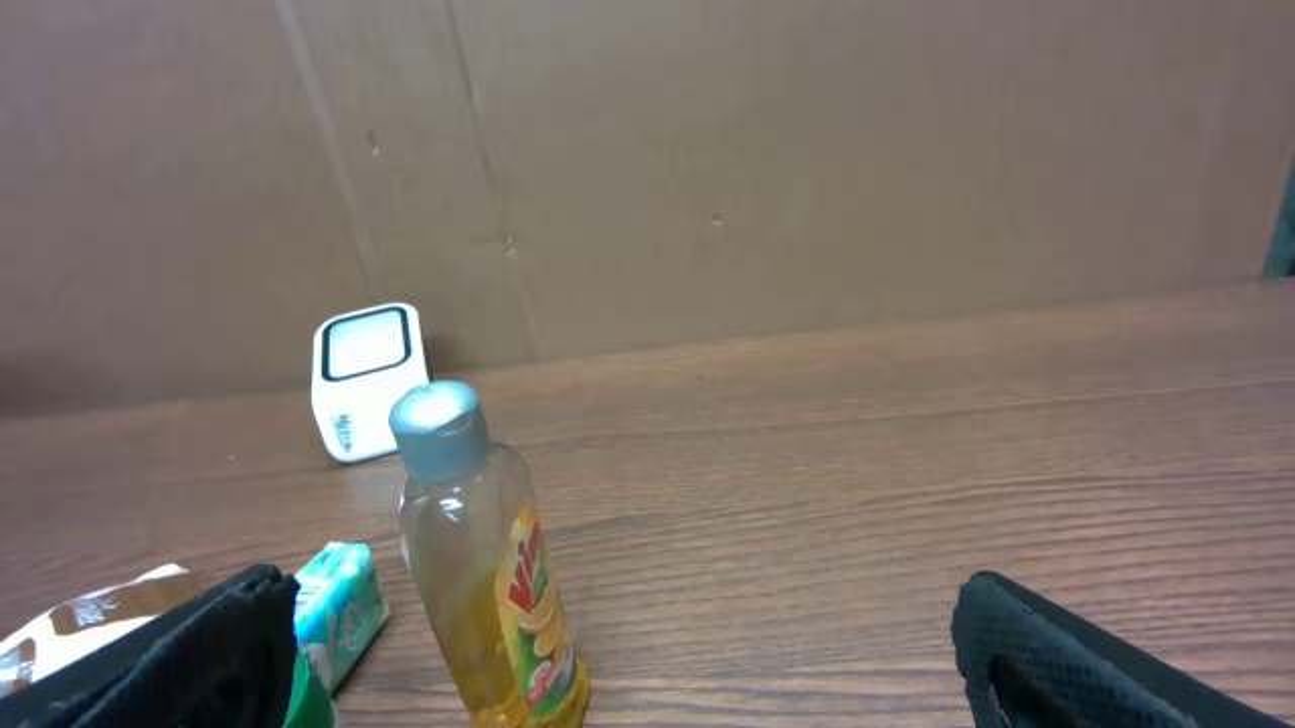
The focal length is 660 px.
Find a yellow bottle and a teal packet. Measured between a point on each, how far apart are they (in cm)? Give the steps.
Yellow bottle: pixel (474, 549), depth ≈ 23.1 cm
Teal packet: pixel (338, 615), depth ≈ 32.0 cm
Offset in the image plane ≈ 10.8 cm
Depth offset = 32.0 − 23.1 = 8.9 cm
Total distance = √(offset in the image plane² + depth offset²) = √(10.8² + 8.9²) = 14.0 cm
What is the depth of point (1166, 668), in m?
0.066
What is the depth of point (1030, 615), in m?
0.077
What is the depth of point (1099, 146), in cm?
53.7
